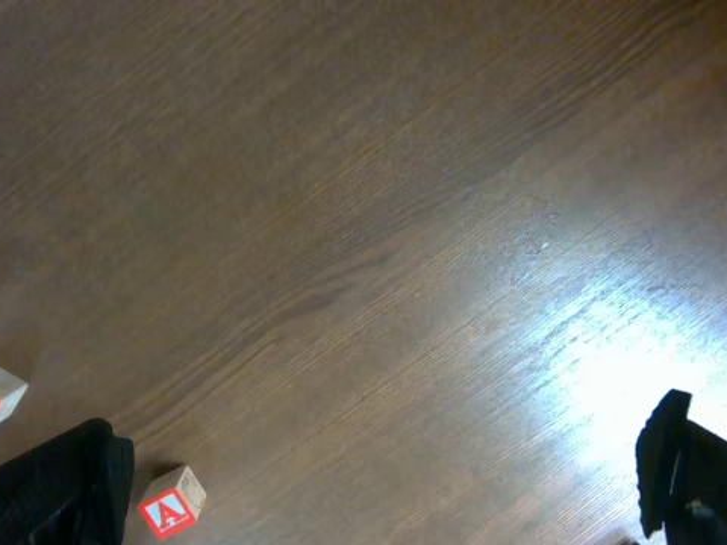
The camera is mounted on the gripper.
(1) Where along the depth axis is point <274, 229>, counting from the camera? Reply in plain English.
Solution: About 34 cm.
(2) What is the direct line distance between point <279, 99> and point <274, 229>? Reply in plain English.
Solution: They're about 9 cm apart.
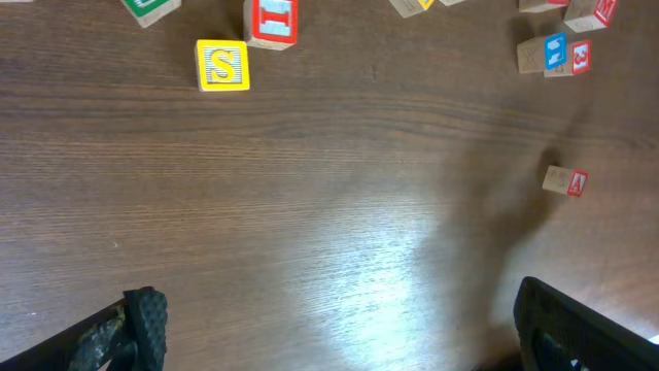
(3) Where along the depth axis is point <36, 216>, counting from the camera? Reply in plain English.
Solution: About 21 cm.
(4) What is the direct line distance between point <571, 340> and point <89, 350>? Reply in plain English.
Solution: They're about 10 cm apart.
